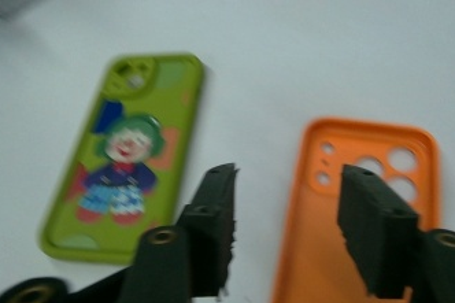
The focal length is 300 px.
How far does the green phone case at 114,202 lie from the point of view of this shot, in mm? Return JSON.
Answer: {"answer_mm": 173}
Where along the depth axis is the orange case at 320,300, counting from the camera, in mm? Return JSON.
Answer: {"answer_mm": 143}
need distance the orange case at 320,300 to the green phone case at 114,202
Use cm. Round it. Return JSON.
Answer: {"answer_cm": 13}
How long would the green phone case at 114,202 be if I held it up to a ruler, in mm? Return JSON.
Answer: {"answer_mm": 147}
